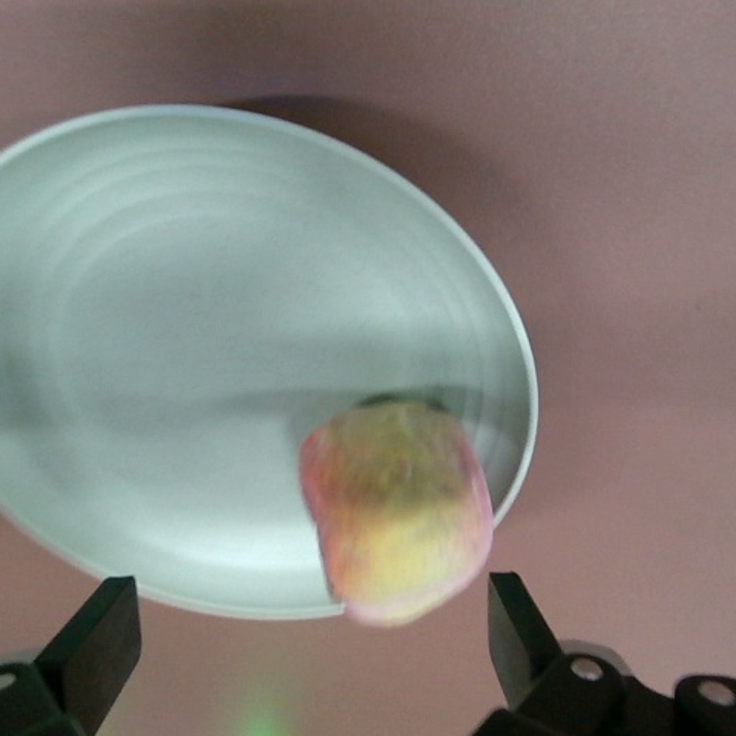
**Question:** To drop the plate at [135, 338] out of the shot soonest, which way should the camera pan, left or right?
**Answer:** right

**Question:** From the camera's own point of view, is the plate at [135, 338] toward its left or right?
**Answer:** left

